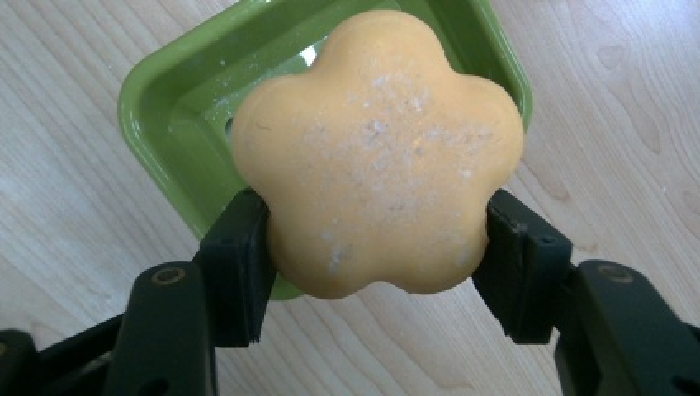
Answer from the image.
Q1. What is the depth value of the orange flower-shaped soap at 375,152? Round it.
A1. 7 centimetres.

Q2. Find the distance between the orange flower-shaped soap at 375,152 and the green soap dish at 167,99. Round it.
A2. 8 centimetres.

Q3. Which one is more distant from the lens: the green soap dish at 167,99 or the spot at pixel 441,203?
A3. The green soap dish at 167,99.

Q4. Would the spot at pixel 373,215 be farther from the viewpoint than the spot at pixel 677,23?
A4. No.

